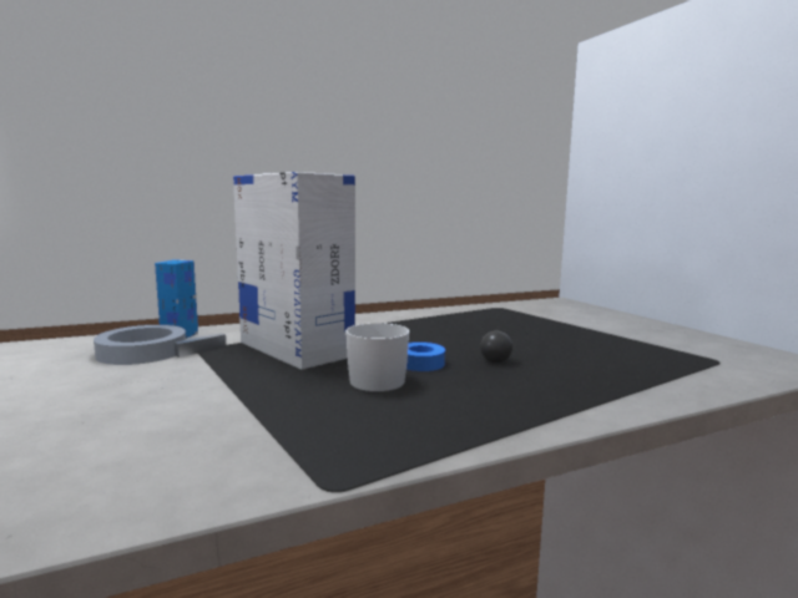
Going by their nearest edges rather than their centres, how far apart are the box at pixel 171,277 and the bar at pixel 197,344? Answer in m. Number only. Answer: 0.067
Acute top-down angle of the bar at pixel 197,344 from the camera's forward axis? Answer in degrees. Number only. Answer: 40
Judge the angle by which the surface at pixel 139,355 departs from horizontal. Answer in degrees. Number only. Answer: 90
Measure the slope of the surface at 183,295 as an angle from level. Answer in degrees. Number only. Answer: 90
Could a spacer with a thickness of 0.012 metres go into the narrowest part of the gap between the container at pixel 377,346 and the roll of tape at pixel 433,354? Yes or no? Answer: Yes
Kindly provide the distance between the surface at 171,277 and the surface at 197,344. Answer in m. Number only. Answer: 0.116
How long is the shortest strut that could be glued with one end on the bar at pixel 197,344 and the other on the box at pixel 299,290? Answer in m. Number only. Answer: 0.024
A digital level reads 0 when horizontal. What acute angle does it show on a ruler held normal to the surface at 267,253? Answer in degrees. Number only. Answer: 0
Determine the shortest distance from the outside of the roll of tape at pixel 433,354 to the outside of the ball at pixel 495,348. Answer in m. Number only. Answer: 0.047
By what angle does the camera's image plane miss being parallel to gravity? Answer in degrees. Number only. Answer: 11
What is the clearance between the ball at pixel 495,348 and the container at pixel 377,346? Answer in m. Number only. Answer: 0.113
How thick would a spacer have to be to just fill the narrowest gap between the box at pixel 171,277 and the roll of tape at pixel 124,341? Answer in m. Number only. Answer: 0.006
